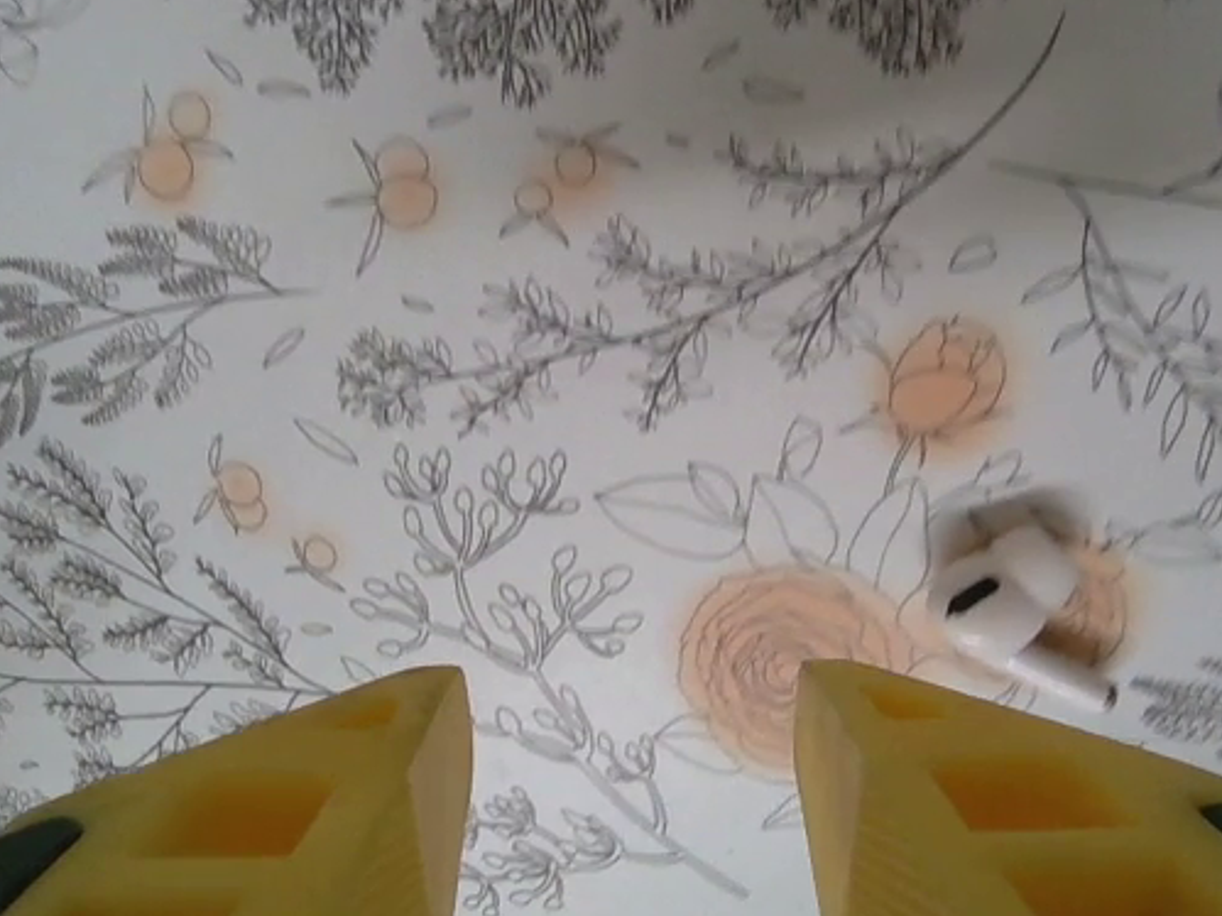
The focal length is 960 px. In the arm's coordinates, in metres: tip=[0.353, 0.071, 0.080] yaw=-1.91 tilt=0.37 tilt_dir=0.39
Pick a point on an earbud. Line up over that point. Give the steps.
Earbud: at (993, 601)
Going straight down, the gripper lands at: (731, 488)
Offset right in the image: about 0.042 m
Offset up in the image: about -0.015 m
Image right, in the arm's axes = (cos(yaw), sin(yaw)) = (cos(-1.91), sin(-1.91)) = (-0.333, -0.943)
Image up, in the arm's axes = (-sin(yaw), cos(yaw)) = (0.943, -0.333)
Move = offset right * image right + offset up * image up = 0.042 * (-0.333, -0.943) + (-0.015) * (0.943, -0.333) = (-0.028, -0.035) m
Goal = tip + move = (0.353, 0.071) + (-0.028, -0.035) = (0.325, 0.036) m
Distance to move = sqrt((-0.028)^2 + (-0.035)^2) = 0.045 m
Lined up before the move (within 0.02 m)? 0.045 >= 0.02, so no
